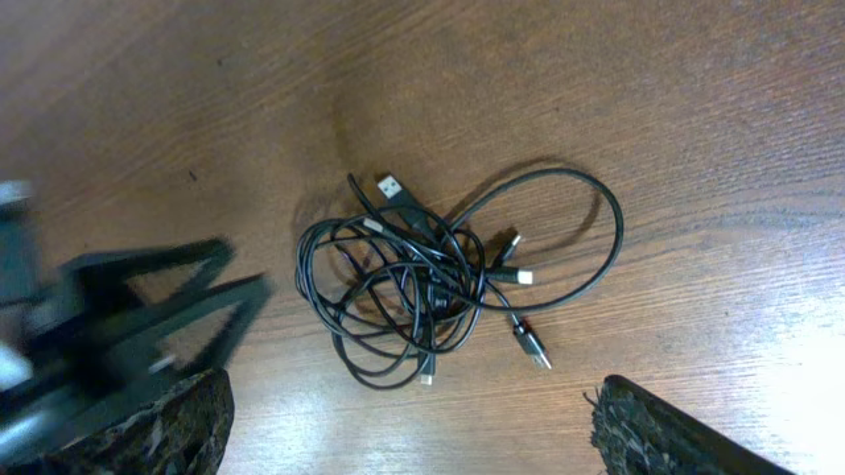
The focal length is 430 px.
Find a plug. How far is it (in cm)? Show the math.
Location: (530, 342)
Edges: (518, 325), (547, 368)
Apparent size = √((547 - 518)² + (368 - 325)²) = 52 px
Actual size ≈ 3.5 cm
Distance from the camera = focal length × actual size / apparent size = 430 × 3.5 / 52 = 28.9 cm
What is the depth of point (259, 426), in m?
0.396
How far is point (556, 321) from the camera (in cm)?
26.9
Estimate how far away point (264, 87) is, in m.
0.310
